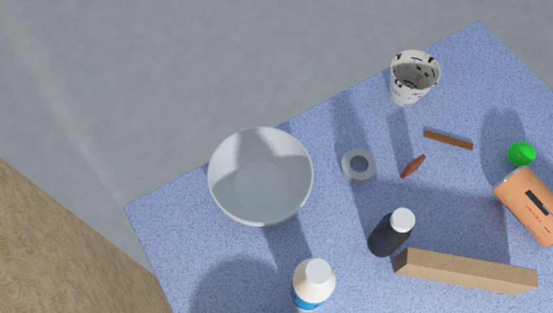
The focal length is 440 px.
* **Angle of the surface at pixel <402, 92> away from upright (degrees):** 12°
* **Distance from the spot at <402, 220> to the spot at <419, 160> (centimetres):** 16.4 centimetres
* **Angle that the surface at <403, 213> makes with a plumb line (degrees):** 90°
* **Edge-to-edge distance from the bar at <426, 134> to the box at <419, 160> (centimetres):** 6.4 centimetres
